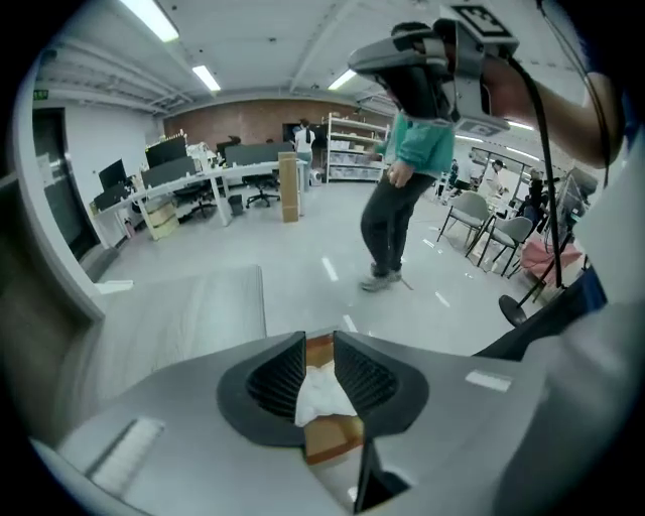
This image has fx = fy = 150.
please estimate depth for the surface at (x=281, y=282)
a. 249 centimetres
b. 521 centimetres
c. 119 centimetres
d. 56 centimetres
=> c
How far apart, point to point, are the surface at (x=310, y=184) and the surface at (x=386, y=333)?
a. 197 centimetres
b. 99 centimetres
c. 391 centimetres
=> c
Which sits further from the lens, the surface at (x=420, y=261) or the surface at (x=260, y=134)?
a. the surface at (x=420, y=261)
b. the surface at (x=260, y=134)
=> b
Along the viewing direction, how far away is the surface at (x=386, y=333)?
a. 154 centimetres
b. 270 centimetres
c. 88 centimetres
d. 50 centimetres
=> c
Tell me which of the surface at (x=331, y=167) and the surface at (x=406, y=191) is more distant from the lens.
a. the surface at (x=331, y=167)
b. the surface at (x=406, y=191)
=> a
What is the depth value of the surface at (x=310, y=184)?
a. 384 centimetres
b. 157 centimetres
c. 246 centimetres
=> a
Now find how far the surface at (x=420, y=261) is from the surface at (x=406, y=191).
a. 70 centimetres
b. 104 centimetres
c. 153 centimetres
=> b
